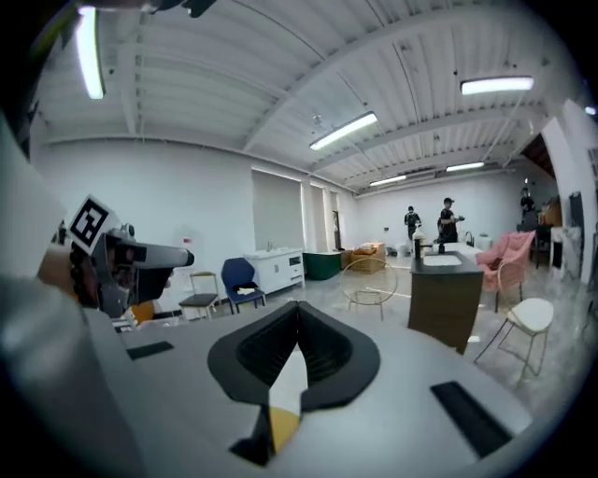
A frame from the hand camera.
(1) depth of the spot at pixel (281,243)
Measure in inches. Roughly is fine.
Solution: approximately 125 in
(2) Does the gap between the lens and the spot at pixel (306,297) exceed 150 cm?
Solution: yes
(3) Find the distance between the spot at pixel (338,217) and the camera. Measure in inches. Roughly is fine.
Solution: approximately 192 in
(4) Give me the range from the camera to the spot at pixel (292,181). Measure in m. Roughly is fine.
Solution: approximately 3.56 m
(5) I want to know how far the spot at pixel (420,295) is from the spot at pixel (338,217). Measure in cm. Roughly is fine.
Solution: approximately 435 cm
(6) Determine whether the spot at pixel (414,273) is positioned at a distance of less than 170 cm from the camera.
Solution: yes
